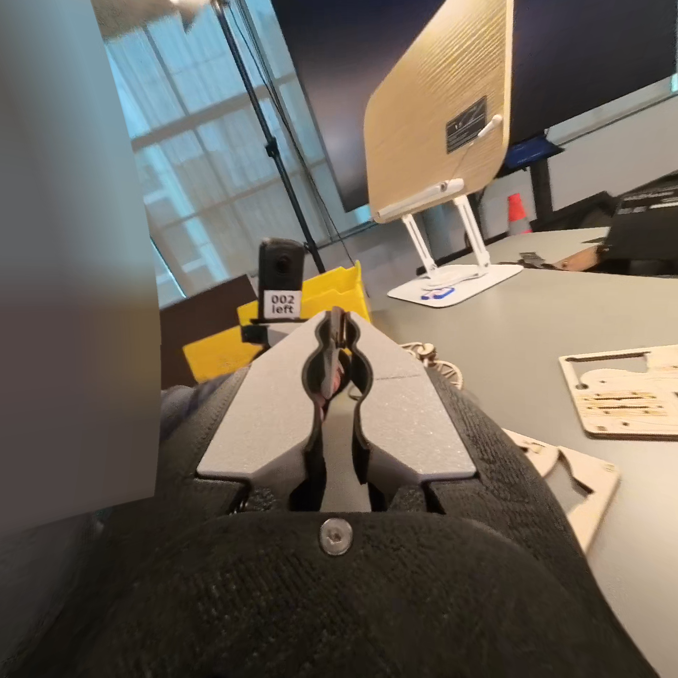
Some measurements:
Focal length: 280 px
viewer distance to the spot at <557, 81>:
127 centimeters
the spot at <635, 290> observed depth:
29 centimeters
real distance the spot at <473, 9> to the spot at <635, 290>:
37 centimeters
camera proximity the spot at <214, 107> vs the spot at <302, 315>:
the spot at <302, 315>
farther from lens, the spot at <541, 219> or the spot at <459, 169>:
the spot at <541, 219>
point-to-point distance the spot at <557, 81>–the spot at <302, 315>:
175 centimeters
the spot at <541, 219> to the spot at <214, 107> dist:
262 centimeters
